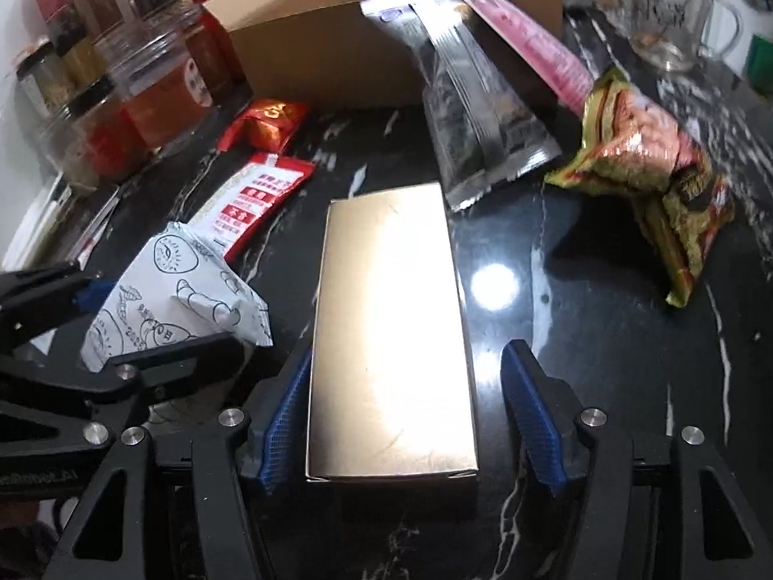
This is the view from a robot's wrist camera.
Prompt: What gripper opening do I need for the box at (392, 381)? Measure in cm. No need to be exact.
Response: 4 cm.

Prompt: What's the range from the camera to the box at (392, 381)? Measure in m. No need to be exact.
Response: 0.09 m.

